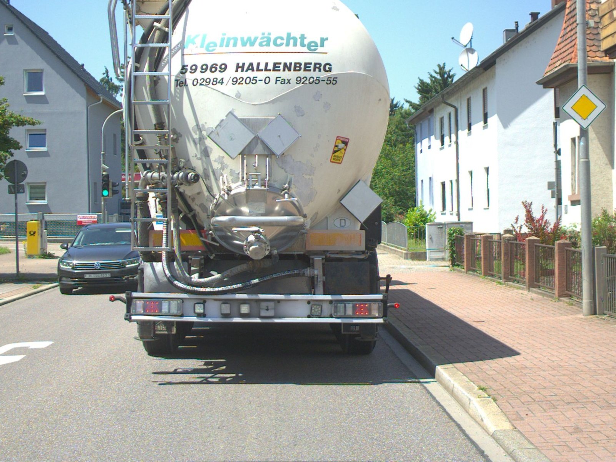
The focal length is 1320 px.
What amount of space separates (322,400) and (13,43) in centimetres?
5928

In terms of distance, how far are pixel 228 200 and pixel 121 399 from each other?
196cm

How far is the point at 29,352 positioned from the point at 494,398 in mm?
6771

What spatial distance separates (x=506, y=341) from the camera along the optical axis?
47.5 ft

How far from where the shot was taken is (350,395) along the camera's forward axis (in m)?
11.2

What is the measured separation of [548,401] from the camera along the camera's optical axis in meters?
10.00

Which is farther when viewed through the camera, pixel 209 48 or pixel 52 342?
pixel 52 342

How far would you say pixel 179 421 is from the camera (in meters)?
9.74

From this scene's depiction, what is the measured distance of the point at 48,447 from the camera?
872cm

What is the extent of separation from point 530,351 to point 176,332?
3.63m

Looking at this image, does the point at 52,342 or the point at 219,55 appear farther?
the point at 52,342

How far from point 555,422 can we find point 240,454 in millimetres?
2333

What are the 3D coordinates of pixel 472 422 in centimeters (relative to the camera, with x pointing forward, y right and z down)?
(981, 122, 141)

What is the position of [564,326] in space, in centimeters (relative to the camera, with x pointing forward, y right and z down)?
(1597, 309, 114)

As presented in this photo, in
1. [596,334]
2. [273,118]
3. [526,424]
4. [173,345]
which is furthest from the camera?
[596,334]

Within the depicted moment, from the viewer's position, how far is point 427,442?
9027 mm

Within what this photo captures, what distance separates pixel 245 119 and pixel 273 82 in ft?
1.33

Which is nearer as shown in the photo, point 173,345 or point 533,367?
point 533,367

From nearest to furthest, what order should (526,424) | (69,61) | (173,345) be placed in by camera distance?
(526,424)
(173,345)
(69,61)

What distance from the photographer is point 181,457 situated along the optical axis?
8.35 metres

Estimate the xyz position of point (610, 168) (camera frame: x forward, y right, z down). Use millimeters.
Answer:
(27600, 6314, -1303)

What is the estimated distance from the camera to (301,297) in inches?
473

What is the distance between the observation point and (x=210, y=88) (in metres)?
11.6
